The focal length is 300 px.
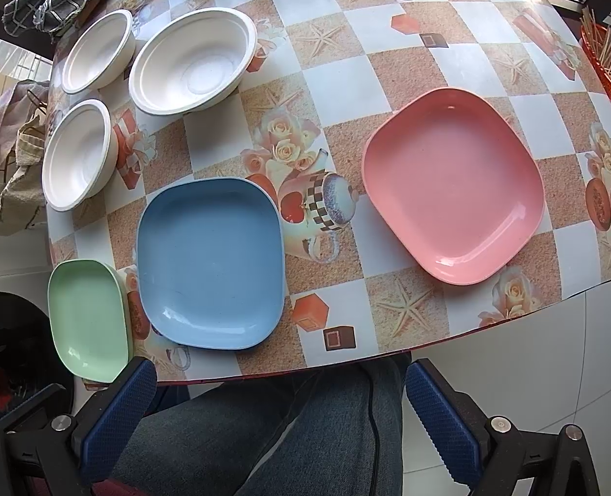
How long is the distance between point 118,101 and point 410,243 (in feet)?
0.97

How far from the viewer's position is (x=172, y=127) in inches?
8.64

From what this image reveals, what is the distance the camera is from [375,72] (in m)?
0.18

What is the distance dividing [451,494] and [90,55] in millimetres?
1323

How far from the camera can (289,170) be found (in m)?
0.20

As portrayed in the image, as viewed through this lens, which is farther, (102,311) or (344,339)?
(102,311)

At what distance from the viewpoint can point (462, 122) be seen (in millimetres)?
165

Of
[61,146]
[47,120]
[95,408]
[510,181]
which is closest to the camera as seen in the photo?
[95,408]

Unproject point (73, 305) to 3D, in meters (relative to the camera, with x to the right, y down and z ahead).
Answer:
(-0.235, 0.055, 0.234)

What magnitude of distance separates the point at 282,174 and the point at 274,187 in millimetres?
11

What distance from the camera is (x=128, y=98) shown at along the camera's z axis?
23.5 centimetres

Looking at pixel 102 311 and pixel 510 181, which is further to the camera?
pixel 102 311

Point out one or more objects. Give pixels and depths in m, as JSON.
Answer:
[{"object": "larger blue plate", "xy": [210, 263], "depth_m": 0.218}, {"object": "pink plate", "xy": [454, 186], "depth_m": 0.166}, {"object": "table", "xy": [373, 62], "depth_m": 0.177}, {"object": "large bowl", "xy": [193, 67], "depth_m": 0.196}, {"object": "green plate", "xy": [88, 317], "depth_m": 0.235}]

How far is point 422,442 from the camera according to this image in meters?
0.68

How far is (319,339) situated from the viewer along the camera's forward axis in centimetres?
20.1

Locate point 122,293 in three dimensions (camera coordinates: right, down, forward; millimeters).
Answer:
(-160, 37, 225)

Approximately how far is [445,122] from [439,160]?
2.7 cm

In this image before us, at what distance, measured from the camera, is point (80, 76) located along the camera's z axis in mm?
217
